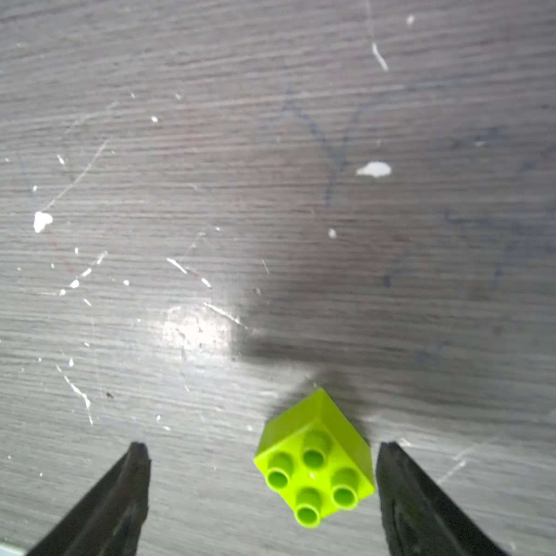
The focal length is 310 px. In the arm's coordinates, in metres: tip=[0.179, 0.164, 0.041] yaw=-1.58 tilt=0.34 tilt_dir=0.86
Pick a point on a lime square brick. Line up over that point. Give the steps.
Lime square brick: at (314, 462)
Where the gripper would land: (286, 421)
Error right in the image ≈ 0.011 m
Error up in the image ≈ -0.008 m
Image right, in the arm's axes = (cos(yaw), sin(yaw)) = (cos(-1.58), sin(-1.58)) = (-0.009, -1.000)
Image up, in the arm's axes = (-sin(yaw), cos(yaw)) = (1.000, -0.009)
Move = error right · image right + error up · image up = 0.011 · (-0.009, -1.000) + (-0.008) · (1.000, -0.009) = (-0.008, -0.011) m
New position = tip + move = (0.179, 0.164) + (-0.008, -0.011) = (0.171, 0.153) m
Distance to move = √((-0.008)² + (-0.011)²) = 0.014 m
Lined up to begin with (within 0.02 m)? 0.014 < 0.02, so yes
